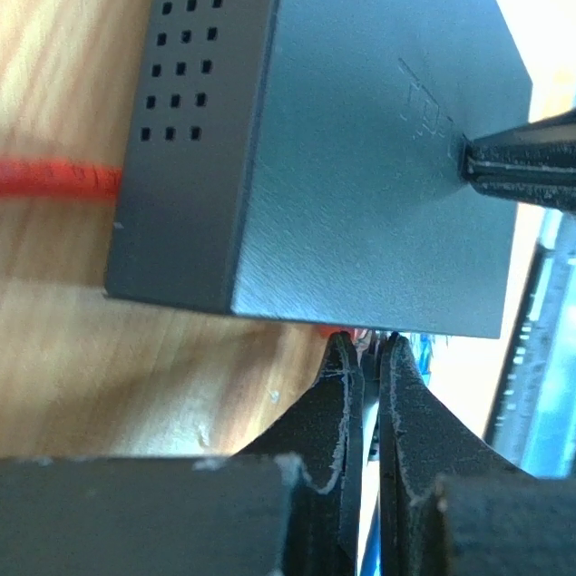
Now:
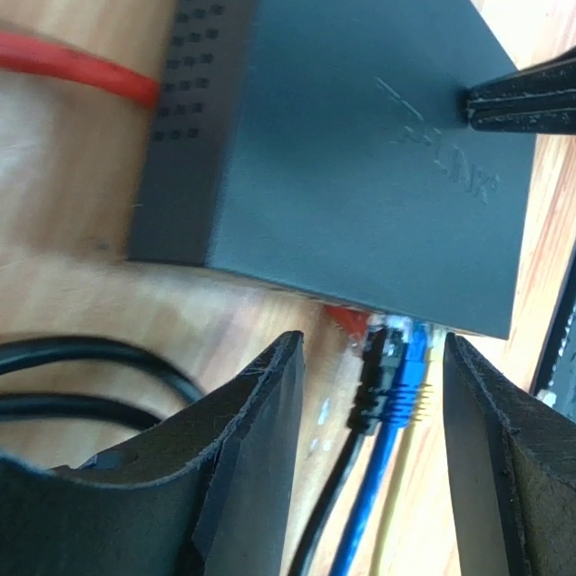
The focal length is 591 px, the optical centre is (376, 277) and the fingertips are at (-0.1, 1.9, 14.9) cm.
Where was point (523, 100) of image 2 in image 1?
[538, 172]
